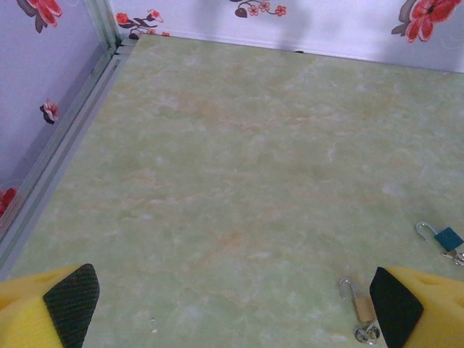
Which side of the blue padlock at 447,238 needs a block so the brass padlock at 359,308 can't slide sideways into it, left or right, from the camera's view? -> left
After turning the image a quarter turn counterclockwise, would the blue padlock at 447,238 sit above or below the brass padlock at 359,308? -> above
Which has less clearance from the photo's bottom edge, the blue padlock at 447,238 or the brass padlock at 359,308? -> the brass padlock
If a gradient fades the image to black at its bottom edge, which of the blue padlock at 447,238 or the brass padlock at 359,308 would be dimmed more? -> the brass padlock
